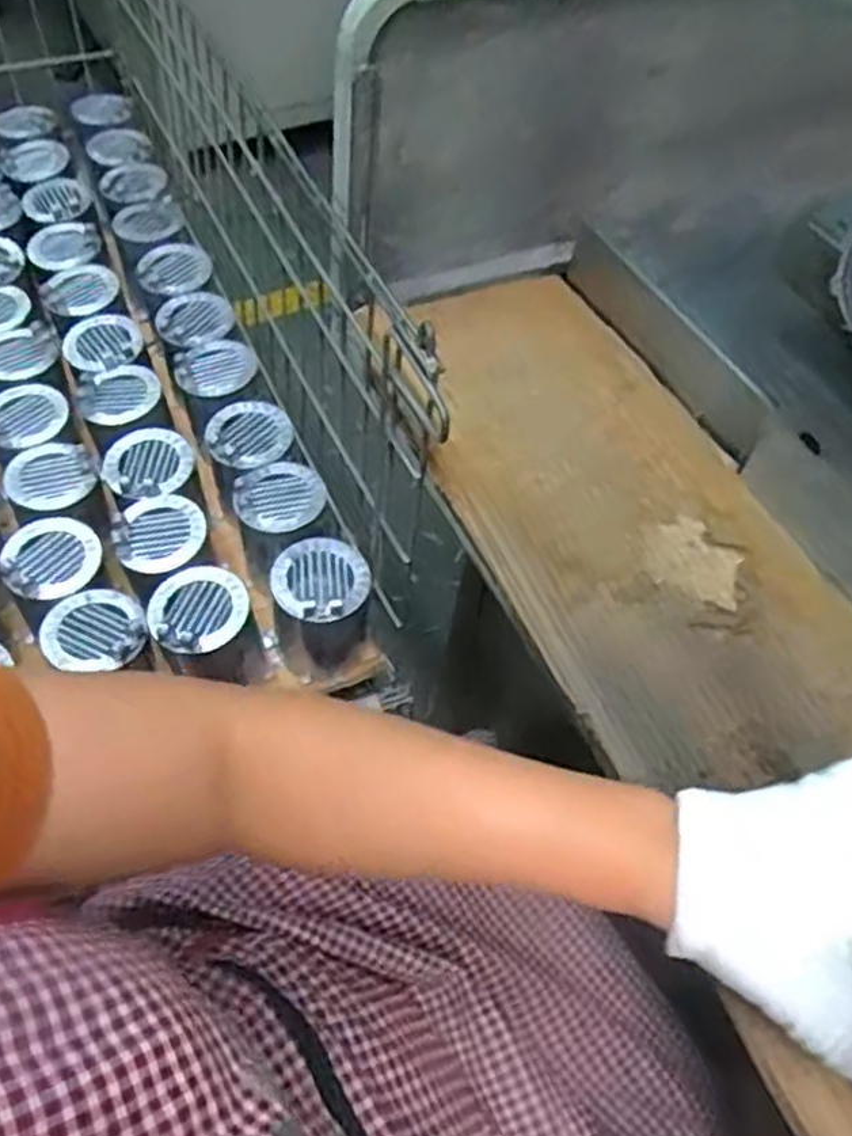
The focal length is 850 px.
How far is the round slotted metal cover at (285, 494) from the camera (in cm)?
82.8
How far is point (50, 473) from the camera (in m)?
0.833
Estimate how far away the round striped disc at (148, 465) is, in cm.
85.2
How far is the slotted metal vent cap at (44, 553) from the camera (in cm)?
76.8
